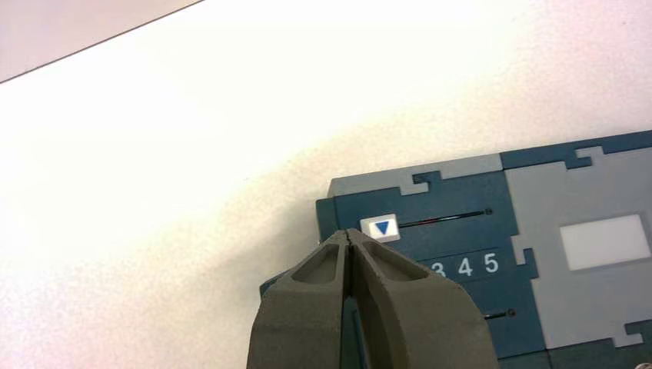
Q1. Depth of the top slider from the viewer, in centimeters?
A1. 17.9

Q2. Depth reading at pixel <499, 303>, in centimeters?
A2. 17.9

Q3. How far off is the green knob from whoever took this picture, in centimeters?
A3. no green knob in this image

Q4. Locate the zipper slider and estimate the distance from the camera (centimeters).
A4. can't see any zipper slider

